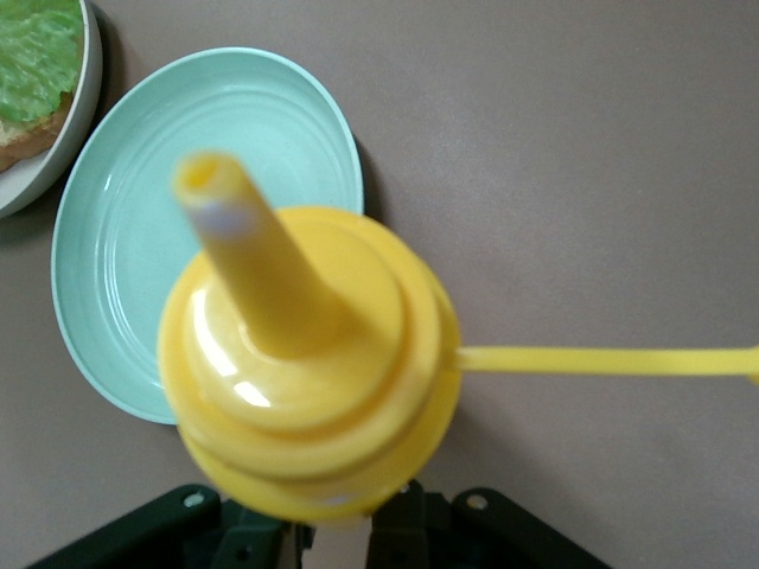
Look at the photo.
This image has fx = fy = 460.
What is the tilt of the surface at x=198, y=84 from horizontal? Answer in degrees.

approximately 46 deg

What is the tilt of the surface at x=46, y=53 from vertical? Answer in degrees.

approximately 64 deg

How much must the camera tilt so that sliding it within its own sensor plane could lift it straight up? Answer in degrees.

approximately 68 deg

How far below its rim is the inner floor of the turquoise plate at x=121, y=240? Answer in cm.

approximately 2.3 cm

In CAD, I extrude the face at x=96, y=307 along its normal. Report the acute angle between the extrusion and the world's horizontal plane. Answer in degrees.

approximately 55 deg

